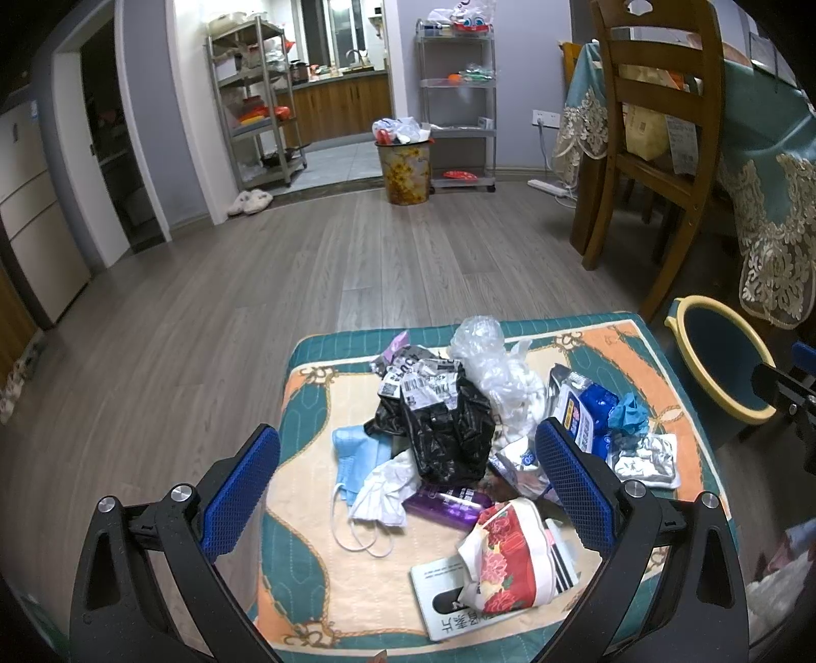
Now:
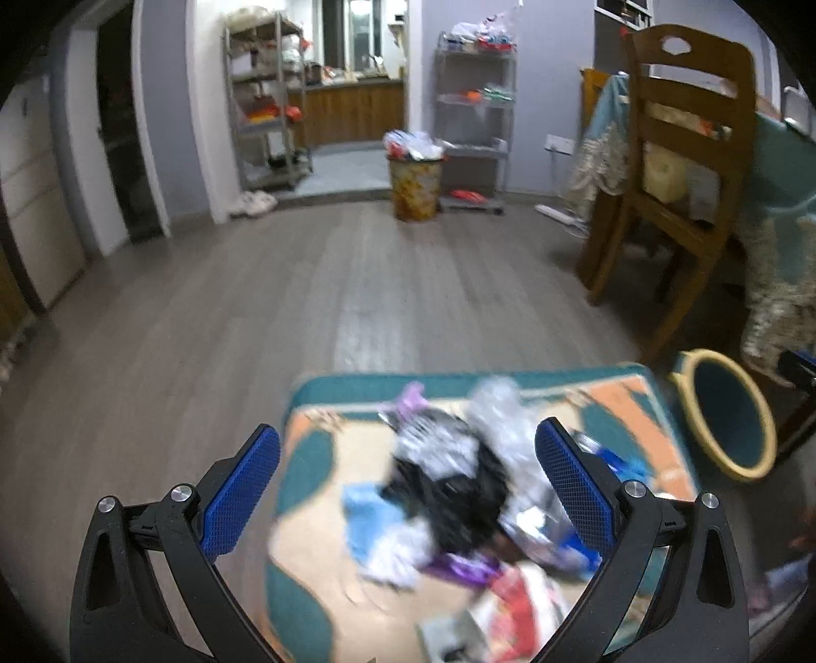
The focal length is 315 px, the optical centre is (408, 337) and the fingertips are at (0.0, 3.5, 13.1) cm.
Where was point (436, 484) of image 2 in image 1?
[418, 416]
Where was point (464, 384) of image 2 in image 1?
[451, 331]
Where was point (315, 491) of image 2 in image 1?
[308, 440]
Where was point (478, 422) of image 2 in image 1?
[461, 359]
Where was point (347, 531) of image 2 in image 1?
[338, 474]
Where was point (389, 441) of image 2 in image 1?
[377, 387]
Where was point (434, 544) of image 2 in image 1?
[422, 480]
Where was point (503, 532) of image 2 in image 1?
[494, 471]
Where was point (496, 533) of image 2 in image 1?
[487, 473]
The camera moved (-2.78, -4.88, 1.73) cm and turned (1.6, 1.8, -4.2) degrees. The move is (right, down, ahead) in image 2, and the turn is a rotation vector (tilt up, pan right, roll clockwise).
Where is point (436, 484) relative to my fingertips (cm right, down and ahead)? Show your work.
In image 1: (418, 416)
Lens distortion: too large to triangulate
Estimated depth ≈ 24.1 cm
Right of the camera ≈ 2.3 cm
Down from the camera ≈ 12.3 cm
Offset = (right, down, depth) - fingertips = (2.3, 12.3, 24.1) - (0.0, 3.5, 13.1) = (2.3, 8.8, 11.0) cm
Between the fingers? no
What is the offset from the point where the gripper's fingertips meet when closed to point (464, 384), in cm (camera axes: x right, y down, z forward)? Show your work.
In image 1: (451, 331)
Lens distortion: small
Without the rotation = (451, 331) rotated by (-1.6, -1.8, 4.2) degrees = (441, 343)
Disparity in y = 343 - 384 = -41 px
Pixels from centre = 343 - 337 = 6 px
Depth = (focal length * move down - pixels from centre * move ahead) / disparity = (315 * (-4.88) - 6 * 1.73) / (-41) = (-1537.2 - 10.38) / (-41) = -1547.58 / (-41) = 37.7 cm
Right of the camera ≈ 6.8 cm
Down from the camera ≈ 5.8 cm
Offset = (right, down, depth) - fingertips = (6.8, 5.8, 37.7) - (0.0, 3.5, 13.1) = (6.8, 2.3, 24.6) cm
Between the fingers? no
